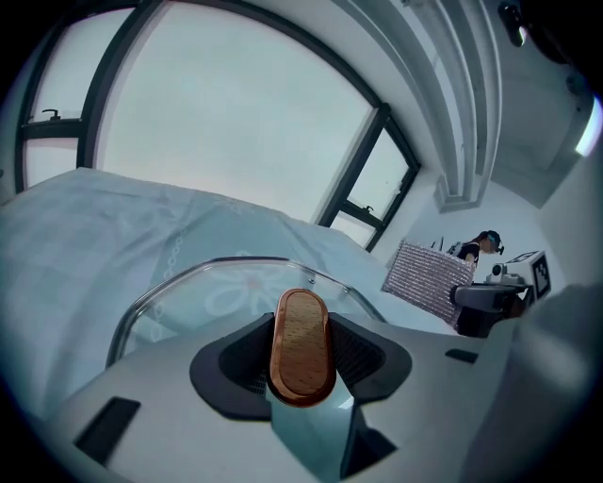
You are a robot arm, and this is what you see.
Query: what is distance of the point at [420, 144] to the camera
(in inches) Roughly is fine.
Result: about 37 inches
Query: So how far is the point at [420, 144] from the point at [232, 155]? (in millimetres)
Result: about 1561 millimetres
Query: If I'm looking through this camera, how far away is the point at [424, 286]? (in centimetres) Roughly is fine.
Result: about 16 centimetres
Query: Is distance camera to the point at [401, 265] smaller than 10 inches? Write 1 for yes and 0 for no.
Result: 1
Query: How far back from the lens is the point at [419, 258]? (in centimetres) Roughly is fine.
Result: about 17 centimetres
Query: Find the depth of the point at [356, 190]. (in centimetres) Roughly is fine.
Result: about 115 centimetres
